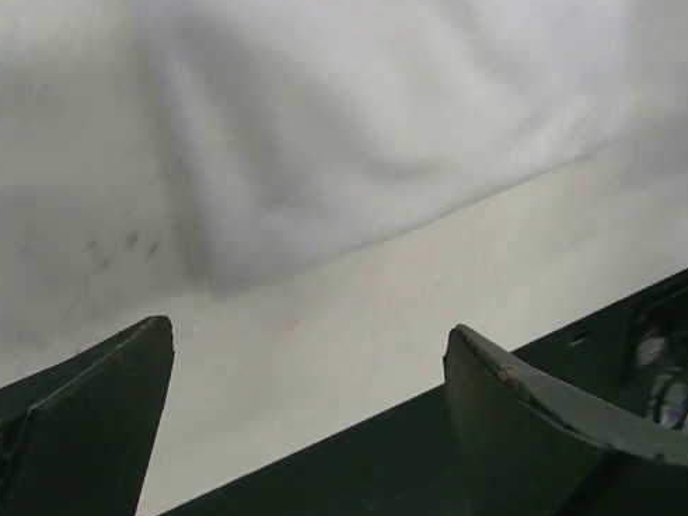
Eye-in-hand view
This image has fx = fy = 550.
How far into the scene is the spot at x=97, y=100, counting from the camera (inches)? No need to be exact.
6
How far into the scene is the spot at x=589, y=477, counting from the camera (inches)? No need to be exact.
3
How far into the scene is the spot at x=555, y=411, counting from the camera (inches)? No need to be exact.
3
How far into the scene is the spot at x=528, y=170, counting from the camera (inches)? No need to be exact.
11
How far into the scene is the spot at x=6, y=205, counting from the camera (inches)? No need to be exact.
6
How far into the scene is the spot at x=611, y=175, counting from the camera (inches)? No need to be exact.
13
